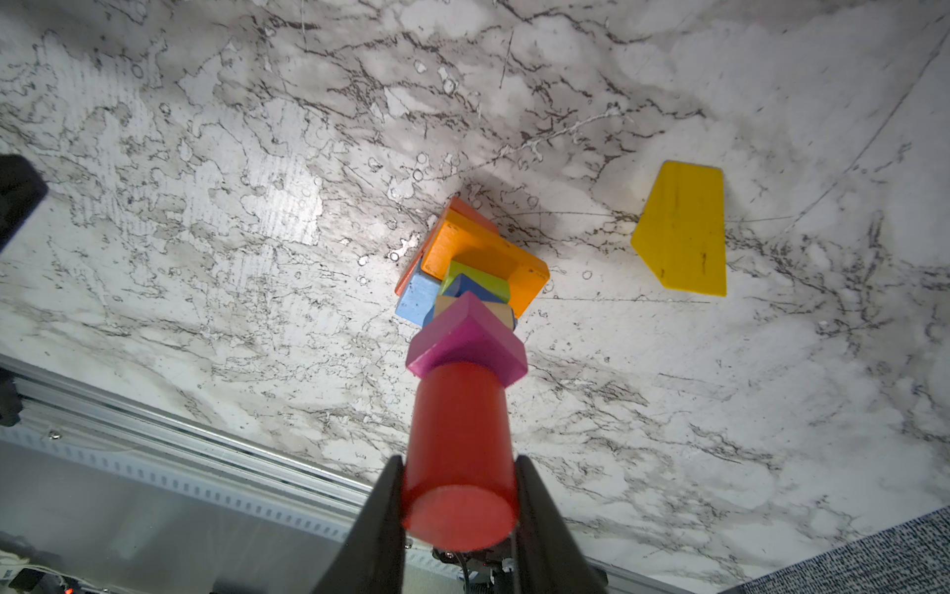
If the camera focused exactly on the green block located at <496, 285>, would the red cylinder located at <460, 491> be blurred because it lies in front of the focus or behind the focus?
In front of the focus.
If a point cloud filter discards everything nearer than a cutoff distance, which of the orange brick located at <463, 242> or the red cylinder located at <460, 491> could survive while the other is cut?
The orange brick.
